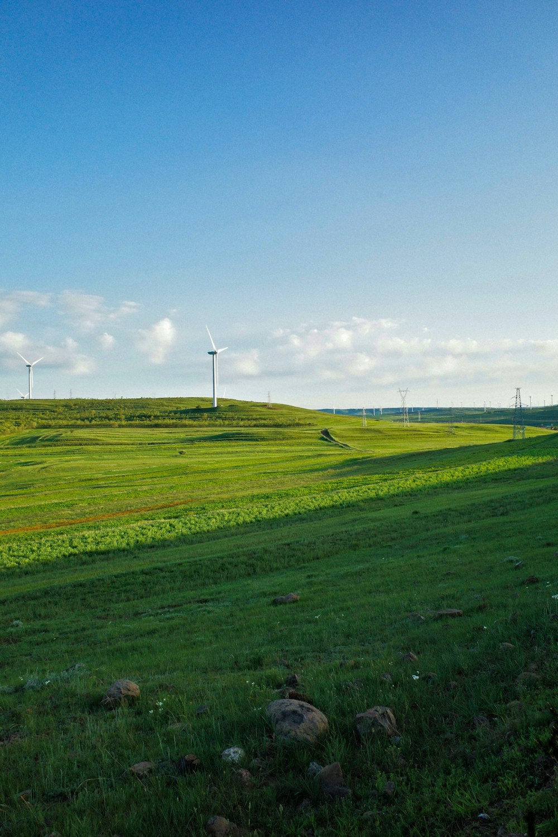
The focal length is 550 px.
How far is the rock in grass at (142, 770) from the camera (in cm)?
670.3
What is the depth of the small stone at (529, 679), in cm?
749.6
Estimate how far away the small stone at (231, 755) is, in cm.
672.3
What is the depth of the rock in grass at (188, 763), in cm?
670.3
